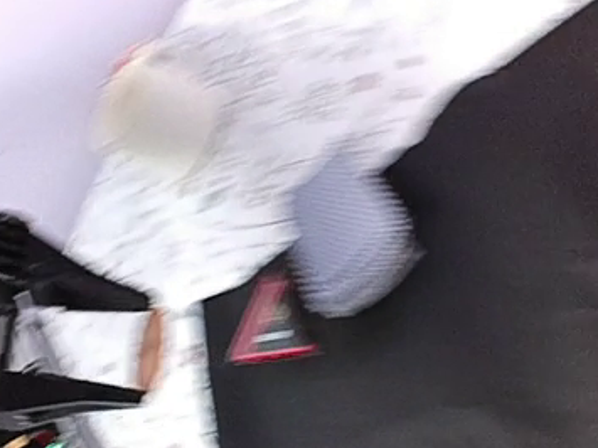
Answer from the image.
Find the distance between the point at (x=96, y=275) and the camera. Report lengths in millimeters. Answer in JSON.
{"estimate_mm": 265}
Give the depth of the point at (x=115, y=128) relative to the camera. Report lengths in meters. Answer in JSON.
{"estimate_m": 0.525}
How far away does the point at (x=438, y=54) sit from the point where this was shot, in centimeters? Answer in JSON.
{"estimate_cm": 35.9}
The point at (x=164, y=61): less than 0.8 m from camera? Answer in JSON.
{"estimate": true}
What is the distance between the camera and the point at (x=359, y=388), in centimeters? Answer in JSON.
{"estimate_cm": 31.2}
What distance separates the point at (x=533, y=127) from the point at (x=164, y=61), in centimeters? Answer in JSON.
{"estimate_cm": 33.4}
